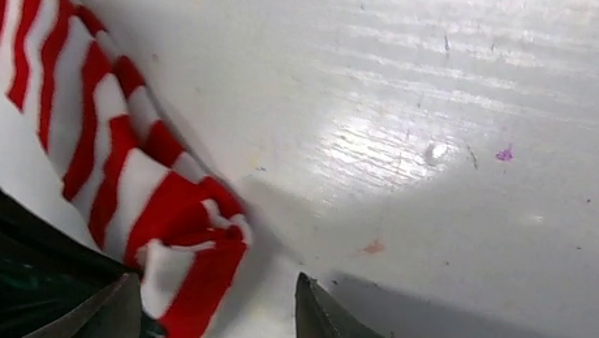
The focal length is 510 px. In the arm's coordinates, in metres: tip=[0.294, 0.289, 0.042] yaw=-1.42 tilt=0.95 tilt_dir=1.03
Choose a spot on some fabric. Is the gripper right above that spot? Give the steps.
Fabric: pixel (155, 212)
Going straight down, the gripper lands at: (277, 265)
Error right in the image: about -0.035 m
Error up in the image: about 0.014 m
Image right, in the arm's axes = (cos(yaw), sin(yaw)) = (cos(-1.42), sin(-1.42)) = (0.150, -0.989)
Image up, in the arm's axes = (-sin(yaw), cos(yaw)) = (0.989, 0.150)
Move = error right * image right + error up * image up = -0.035 * (0.150, -0.989) + 0.014 * (0.989, 0.150) = (0.009, 0.037) m
Target = tip + move = (0.294, 0.289) + (0.009, 0.037) = (0.303, 0.326) m
Length of the move = sqrt(0.009^2 + 0.037^2) = 0.038 m
Lined up (within 0.02 m)? 0.038 >= 0.02, so no
